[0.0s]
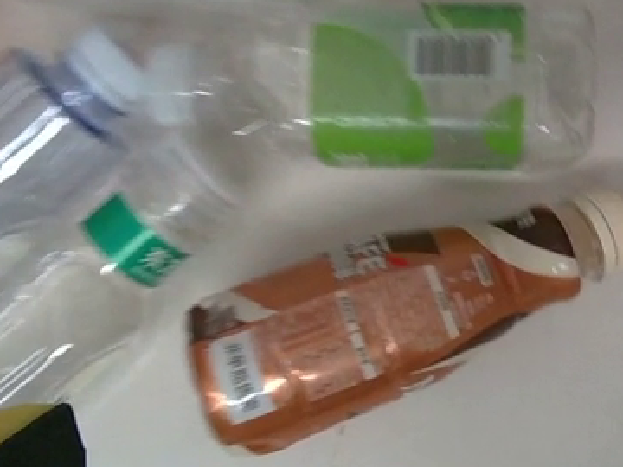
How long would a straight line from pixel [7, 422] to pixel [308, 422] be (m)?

0.147 metres

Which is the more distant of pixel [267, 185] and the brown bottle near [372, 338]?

pixel [267, 185]

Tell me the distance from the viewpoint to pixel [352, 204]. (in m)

0.280 metres

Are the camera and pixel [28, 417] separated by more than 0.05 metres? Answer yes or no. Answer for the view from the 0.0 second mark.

yes

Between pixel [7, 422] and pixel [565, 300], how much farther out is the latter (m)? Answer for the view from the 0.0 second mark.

0.149 metres

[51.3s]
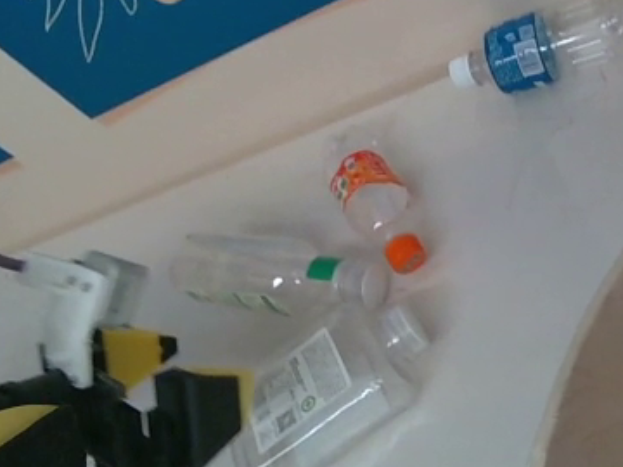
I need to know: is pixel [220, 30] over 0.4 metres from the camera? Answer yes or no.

yes

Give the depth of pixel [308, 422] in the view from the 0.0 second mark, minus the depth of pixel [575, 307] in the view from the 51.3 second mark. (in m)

-0.242 metres

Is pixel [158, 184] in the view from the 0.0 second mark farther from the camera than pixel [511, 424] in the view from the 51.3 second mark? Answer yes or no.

no

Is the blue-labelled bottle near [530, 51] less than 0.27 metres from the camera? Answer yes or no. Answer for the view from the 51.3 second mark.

no

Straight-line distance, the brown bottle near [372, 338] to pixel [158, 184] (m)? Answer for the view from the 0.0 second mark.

0.095 metres

